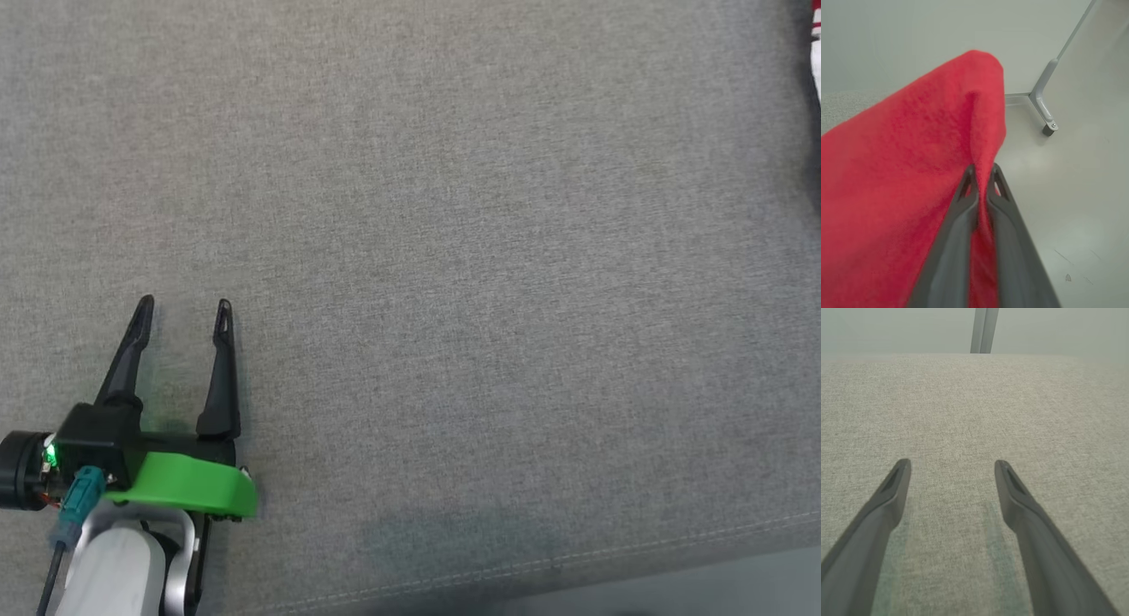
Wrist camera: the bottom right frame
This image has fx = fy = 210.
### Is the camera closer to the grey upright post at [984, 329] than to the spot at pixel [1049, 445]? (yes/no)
No.

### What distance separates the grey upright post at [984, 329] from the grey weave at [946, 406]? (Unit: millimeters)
538 mm.

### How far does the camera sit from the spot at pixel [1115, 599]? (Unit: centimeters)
10.6 cm.

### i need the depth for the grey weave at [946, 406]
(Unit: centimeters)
18.5 cm.

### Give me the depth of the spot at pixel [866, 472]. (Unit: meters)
0.124 m.

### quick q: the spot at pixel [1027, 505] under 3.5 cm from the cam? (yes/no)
No.

